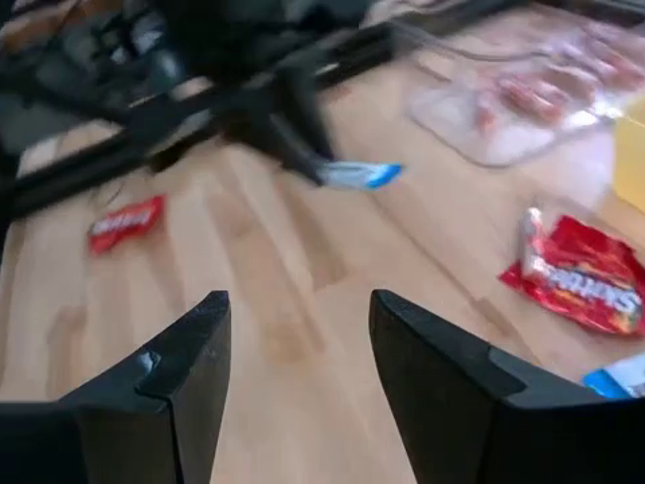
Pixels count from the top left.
**Question:** Should the TCP slide left or right to align with the red packet located at (597, 287)?
**Answer:** right

**Question:** Compute the depth of the red packet located at (597, 287) in camera coordinates. [cm] Leave out the unit.
**Answer:** 27.0

